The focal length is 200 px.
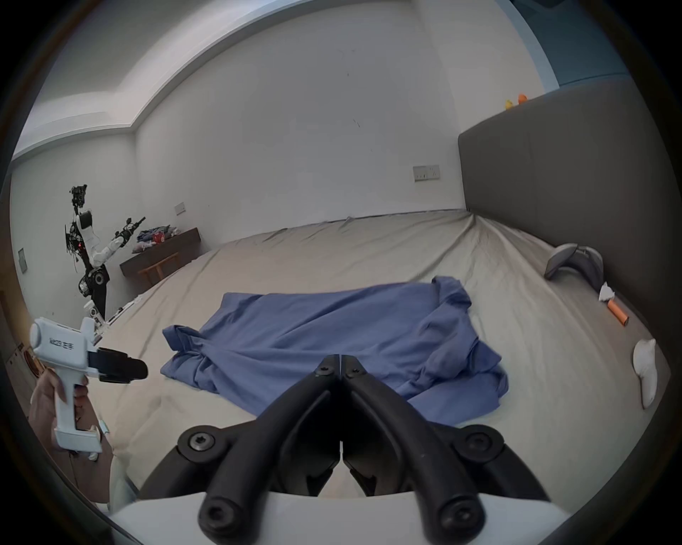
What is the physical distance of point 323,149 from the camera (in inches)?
45.54

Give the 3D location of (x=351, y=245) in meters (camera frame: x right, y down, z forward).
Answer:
(0.042, -0.109, 0.775)

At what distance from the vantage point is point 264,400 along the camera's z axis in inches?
8.69

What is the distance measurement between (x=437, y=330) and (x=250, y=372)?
0.918ft

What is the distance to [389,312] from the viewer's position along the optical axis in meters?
0.334

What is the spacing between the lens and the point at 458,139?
0.932 m

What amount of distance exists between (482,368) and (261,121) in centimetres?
167.5

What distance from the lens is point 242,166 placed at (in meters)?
1.269

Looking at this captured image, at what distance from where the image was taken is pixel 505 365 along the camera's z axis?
18.5 cm

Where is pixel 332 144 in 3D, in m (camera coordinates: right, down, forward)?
(-0.056, -0.827, 1.135)

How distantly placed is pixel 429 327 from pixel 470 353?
0.250ft

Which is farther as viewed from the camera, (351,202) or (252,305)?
(351,202)

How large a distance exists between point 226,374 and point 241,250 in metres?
1.007

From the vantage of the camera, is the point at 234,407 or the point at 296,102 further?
the point at 296,102

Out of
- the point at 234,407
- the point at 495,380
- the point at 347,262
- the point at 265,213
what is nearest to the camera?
the point at 495,380

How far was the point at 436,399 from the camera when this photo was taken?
0.569 ft

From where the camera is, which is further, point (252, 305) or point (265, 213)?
point (265, 213)

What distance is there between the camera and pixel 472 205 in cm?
99.0

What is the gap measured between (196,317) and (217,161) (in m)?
1.431

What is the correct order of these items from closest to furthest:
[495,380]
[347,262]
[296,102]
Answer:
[495,380] → [347,262] → [296,102]

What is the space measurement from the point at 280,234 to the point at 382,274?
977mm

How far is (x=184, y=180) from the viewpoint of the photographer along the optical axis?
1.379 m

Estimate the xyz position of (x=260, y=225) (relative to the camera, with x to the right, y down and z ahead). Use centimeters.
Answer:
(-62.4, -36.7, 146.6)
